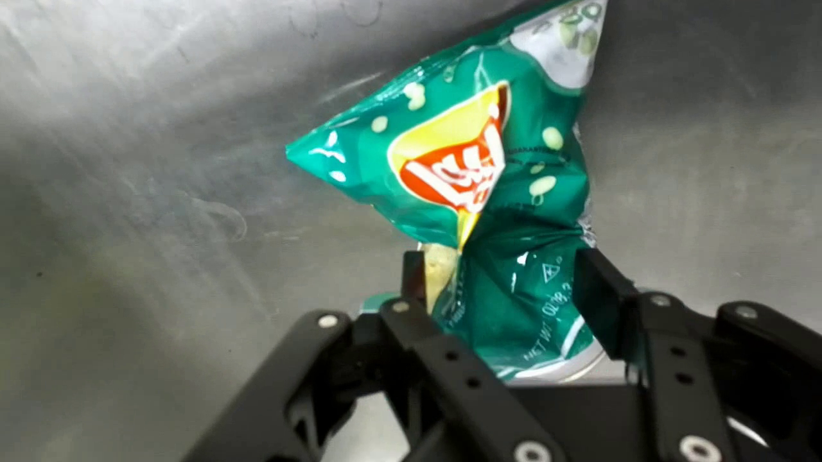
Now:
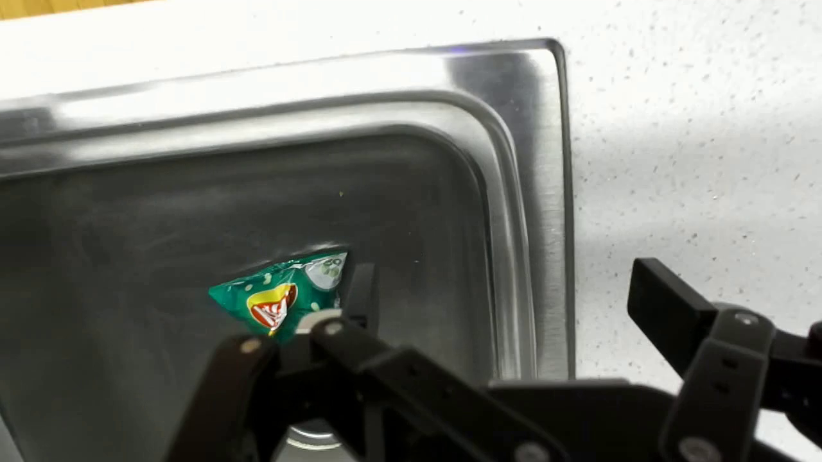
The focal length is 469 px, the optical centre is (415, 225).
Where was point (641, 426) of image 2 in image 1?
on the gripper
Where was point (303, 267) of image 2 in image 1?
[505, 42]
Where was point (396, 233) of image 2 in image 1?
out of view
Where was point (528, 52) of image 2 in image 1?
out of view
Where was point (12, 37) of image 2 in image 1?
out of view
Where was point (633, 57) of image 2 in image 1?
out of view
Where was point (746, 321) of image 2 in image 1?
on the gripper
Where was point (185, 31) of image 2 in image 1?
out of view
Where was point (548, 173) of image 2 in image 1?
out of view
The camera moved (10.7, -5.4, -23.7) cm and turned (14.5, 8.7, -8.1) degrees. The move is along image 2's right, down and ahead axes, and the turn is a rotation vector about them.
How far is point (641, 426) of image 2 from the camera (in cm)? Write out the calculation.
Match in image 1: it moves with the camera, so can't triangulate
Estimated depth ≈ 8.3 cm
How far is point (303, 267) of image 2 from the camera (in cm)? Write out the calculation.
Match in image 1: (505, 42)
Lens distortion: small
With the camera's turn undone = (505, 42) rotated by (-14.5, -8.7, 8.1) degrees = (444, 179)
Shift in x = 444 - 303 = 141 px
Pixels from centre = 444 - 415 = 29 px
Depth = (focal length × move right - pixels from centre × move ahead) / shift = (469 × 10.7 - 29 × (-23.7)) / 141 = (5018.3 - (-687.3)) / 141 = 5705.6 / 141 = 40.5 cm
